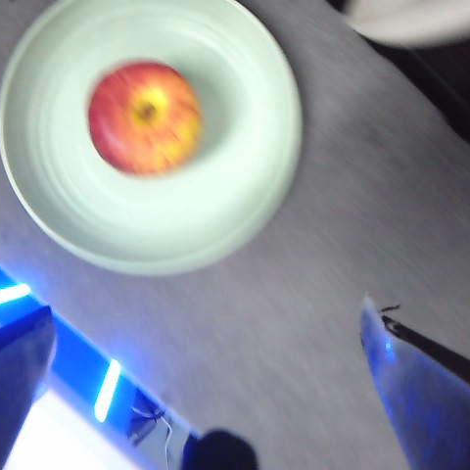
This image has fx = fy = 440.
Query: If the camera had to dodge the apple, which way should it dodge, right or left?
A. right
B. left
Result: A
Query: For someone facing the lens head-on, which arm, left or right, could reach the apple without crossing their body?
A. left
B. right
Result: B
